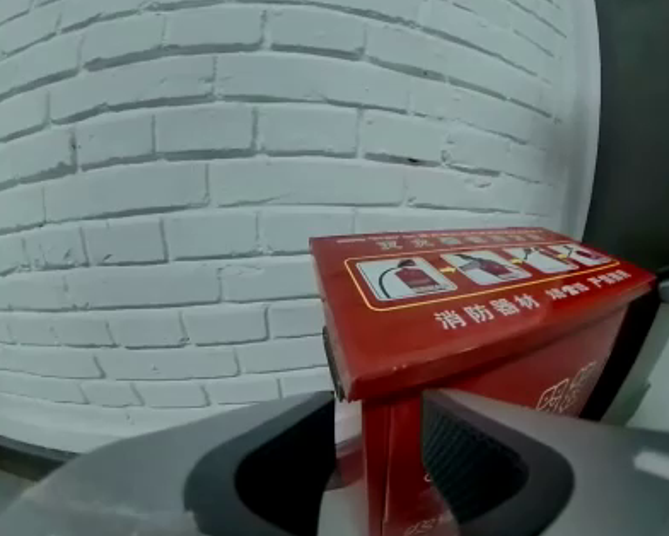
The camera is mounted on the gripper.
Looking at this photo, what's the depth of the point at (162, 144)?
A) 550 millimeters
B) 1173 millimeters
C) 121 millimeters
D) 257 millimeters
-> D
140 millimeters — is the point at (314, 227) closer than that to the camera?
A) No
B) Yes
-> A
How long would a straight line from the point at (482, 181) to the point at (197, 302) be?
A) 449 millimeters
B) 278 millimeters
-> A
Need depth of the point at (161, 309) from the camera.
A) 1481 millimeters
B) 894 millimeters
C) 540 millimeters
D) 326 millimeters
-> D
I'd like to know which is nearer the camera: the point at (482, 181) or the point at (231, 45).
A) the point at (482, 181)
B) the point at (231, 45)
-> B
